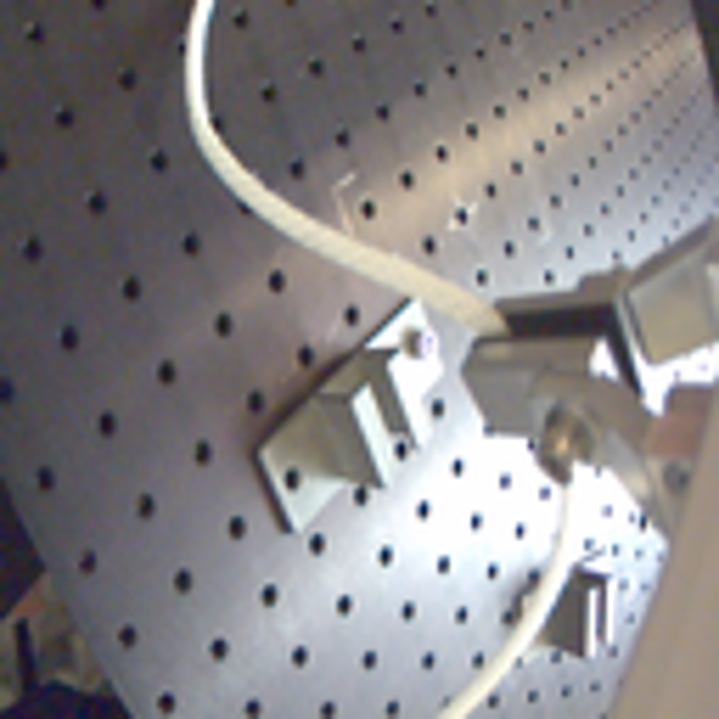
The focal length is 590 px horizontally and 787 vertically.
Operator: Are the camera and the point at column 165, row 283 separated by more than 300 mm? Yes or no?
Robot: no
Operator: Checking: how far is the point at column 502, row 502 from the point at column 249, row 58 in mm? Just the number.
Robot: 196
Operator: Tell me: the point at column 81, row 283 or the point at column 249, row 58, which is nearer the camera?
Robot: point at column 81, row 283
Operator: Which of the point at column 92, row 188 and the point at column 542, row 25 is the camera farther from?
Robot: point at column 542, row 25
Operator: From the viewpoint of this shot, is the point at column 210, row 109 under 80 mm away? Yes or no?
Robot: no
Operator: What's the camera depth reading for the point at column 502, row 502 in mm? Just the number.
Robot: 288
